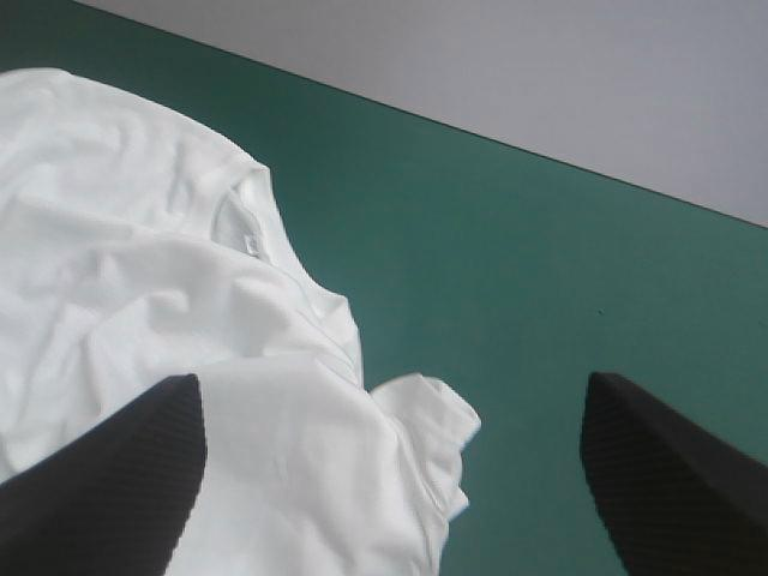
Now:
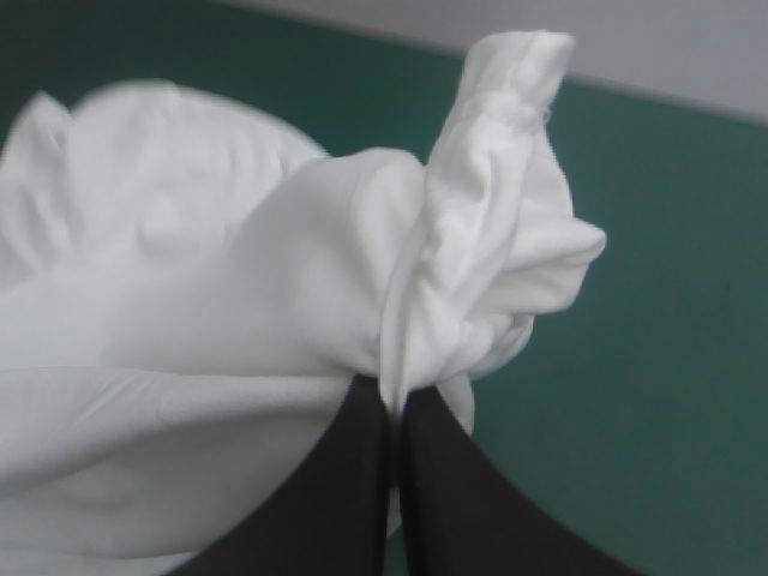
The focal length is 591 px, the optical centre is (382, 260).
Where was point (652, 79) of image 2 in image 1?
[539, 143]
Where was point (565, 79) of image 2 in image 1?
[467, 135]
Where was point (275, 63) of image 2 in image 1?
[192, 85]
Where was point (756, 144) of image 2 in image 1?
[621, 207]
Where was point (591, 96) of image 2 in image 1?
[488, 152]
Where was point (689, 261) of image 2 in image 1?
[566, 303]
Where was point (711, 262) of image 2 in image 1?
[583, 305]
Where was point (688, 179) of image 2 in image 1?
[566, 232]
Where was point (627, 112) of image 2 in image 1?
[518, 169]
